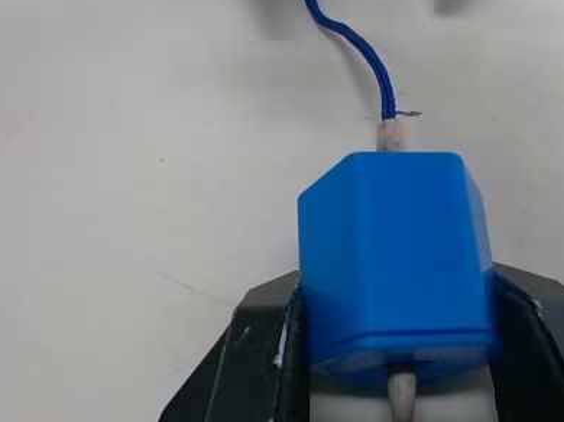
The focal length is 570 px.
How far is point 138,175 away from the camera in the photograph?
118mm

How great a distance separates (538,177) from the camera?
0.11 m

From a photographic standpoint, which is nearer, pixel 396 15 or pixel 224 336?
pixel 224 336

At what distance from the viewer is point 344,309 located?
77 millimetres

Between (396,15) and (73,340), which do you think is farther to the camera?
(396,15)

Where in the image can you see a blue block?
[392,250]

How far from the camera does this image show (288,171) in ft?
0.38

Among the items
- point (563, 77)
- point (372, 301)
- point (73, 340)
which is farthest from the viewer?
point (563, 77)

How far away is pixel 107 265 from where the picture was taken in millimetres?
109

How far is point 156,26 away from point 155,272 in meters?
0.06

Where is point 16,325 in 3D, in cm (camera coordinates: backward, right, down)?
(-10.5, -4.7, 2.1)

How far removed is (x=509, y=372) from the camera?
76mm

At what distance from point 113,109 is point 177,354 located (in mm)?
57

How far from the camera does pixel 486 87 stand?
0.406 feet

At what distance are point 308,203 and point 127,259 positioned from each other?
0.126 ft

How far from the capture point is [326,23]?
133mm

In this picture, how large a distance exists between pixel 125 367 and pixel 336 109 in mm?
67

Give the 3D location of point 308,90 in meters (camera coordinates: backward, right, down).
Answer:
(-0.126, 0.006, -0.026)
